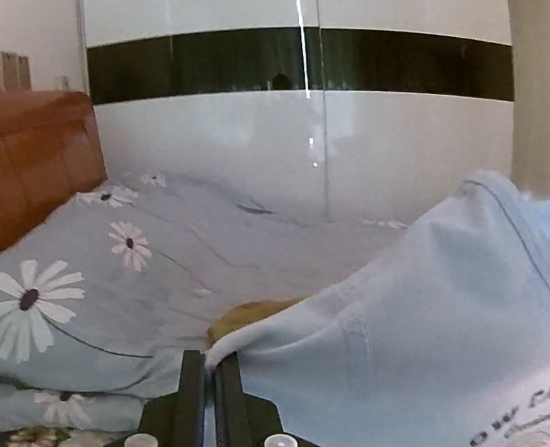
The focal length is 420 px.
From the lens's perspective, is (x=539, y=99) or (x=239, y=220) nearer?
(x=239, y=220)

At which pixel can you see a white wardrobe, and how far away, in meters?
[299,43], 1.597 meters

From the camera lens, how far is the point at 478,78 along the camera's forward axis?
68.62 inches

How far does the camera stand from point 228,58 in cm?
157.6

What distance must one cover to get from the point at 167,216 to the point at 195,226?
92 mm

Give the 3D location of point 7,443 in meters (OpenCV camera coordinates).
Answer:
(-0.464, 0.394, 0.556)

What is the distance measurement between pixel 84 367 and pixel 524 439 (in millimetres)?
682

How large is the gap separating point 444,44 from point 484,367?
1.876 metres

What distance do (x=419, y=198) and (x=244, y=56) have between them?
38.93 inches

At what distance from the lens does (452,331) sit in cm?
16.7

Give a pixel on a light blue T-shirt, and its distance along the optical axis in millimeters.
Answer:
(468, 330), 168 millimeters

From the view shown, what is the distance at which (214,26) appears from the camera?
150.6cm

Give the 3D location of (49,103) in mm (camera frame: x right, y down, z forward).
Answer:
(-664, -374, 1092)

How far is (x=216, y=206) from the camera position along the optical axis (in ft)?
4.777

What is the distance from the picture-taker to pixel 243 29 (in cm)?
154.4

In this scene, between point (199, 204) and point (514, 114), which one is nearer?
point (199, 204)

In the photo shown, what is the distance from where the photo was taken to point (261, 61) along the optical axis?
1.601 meters

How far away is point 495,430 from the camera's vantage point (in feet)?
0.491
